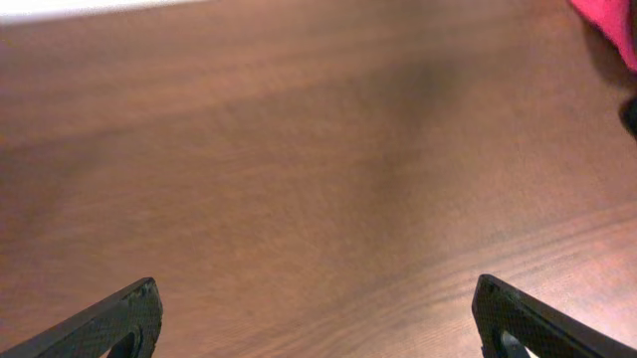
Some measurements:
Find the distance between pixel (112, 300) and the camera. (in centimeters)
It's roughly 7.7 centimeters from the lens.
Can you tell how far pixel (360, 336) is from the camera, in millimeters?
Looks like 295 millimeters.
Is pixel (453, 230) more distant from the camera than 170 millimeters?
yes
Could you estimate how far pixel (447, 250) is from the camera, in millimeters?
About 333 millimeters from the camera.
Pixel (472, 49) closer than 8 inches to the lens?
no
